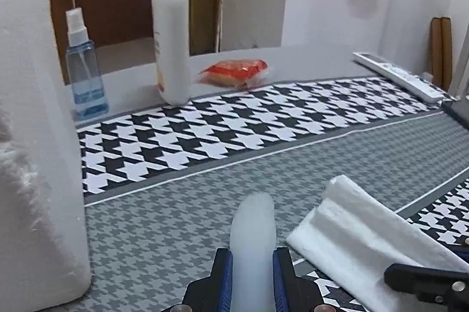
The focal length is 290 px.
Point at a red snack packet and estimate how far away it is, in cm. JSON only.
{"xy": [234, 72], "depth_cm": 34.5}
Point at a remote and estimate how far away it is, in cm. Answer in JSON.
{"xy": [398, 76], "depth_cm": 41.4}
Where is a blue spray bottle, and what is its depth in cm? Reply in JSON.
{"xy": [83, 72], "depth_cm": 26.0}
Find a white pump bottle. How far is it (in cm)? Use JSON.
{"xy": [170, 31], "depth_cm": 25.2}
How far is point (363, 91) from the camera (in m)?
0.382
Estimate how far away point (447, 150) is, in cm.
28.7
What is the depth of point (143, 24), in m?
3.079
